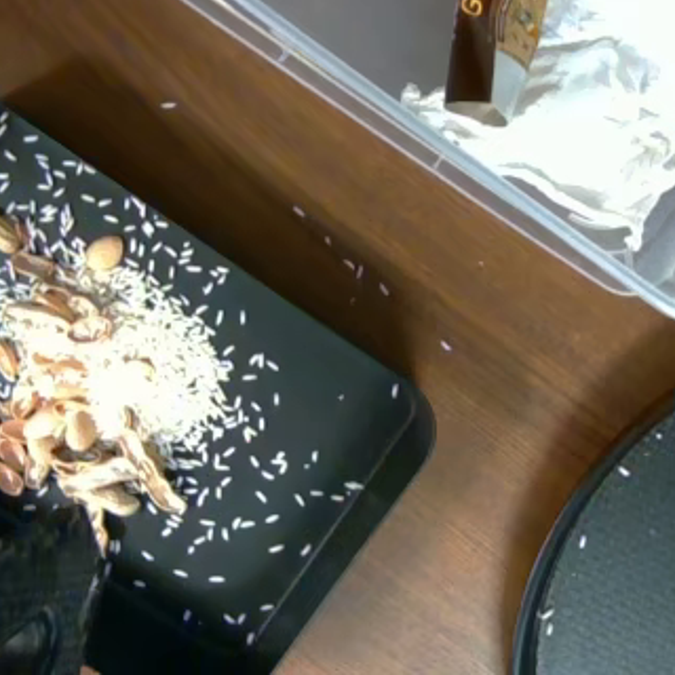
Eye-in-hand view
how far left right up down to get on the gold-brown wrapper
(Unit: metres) right by 0.020 / up by 0.055
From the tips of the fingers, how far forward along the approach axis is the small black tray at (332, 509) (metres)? 0.184
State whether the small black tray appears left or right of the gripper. left
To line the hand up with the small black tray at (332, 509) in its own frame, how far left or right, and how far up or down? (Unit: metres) left by 0.052 / down by 0.169
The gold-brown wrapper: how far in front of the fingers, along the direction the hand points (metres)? 0.218
